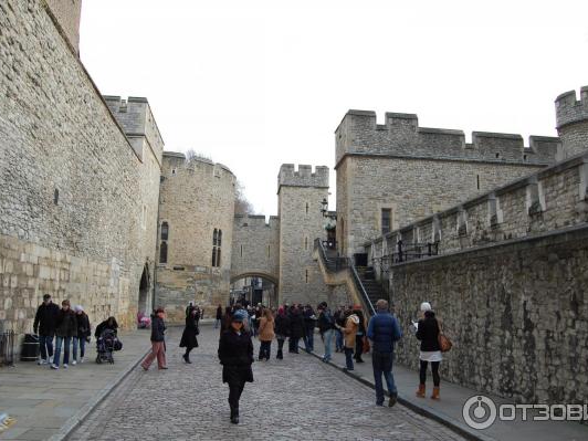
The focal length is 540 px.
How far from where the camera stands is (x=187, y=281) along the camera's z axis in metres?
32.9

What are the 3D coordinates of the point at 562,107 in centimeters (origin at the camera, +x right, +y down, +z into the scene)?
(1089, -458, 2188)

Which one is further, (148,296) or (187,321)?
(148,296)

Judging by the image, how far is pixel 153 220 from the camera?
30705mm

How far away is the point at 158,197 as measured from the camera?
32.5 metres

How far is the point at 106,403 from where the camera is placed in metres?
7.94

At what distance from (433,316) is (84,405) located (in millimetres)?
5155

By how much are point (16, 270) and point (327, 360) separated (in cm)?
767

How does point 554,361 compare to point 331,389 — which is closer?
point 554,361

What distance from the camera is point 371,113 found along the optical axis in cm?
2414

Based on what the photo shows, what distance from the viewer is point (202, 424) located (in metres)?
6.66

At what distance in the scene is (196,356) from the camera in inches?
595

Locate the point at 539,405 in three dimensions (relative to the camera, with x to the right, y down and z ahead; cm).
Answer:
(322, 241, 704)

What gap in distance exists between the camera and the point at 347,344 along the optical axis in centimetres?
1176

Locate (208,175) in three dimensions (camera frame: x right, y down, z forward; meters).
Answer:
(-5.44, -2.88, 34.27)

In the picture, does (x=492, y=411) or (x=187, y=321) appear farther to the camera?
(x=187, y=321)

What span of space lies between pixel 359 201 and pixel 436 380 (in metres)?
15.8

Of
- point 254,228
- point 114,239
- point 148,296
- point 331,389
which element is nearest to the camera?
point 331,389

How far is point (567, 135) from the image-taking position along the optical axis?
22.0 m

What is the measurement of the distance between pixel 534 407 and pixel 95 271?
1418cm

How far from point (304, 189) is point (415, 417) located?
107 ft

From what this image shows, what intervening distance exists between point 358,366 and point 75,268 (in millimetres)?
8329

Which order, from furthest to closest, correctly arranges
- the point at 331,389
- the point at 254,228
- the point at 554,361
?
the point at 254,228, the point at 331,389, the point at 554,361
